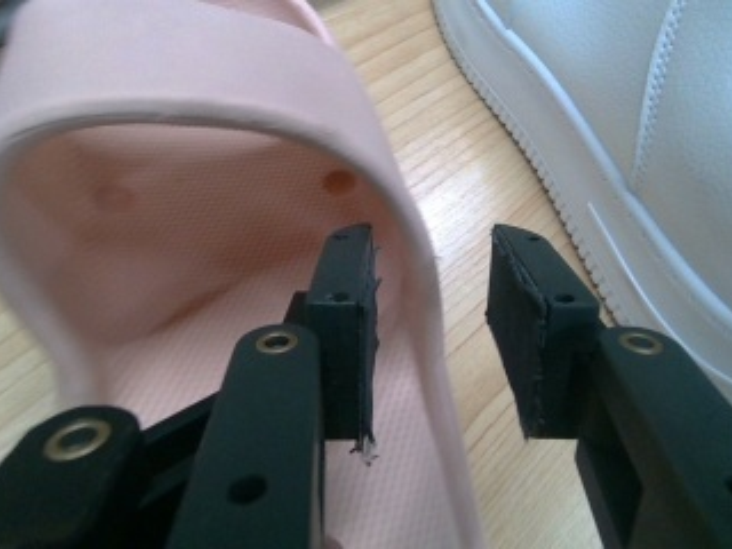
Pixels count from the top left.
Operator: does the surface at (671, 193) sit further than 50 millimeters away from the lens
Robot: yes
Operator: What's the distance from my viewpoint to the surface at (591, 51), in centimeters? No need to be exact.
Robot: That's 15 centimeters.
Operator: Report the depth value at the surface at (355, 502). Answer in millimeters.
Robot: Approximately 123 millimeters.
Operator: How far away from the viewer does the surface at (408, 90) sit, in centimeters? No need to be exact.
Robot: I'd say 21 centimeters.
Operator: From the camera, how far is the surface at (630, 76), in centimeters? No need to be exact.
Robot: The surface at (630, 76) sits about 14 centimeters away.
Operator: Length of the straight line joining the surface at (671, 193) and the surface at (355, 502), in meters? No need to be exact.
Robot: Close to 0.12 meters.
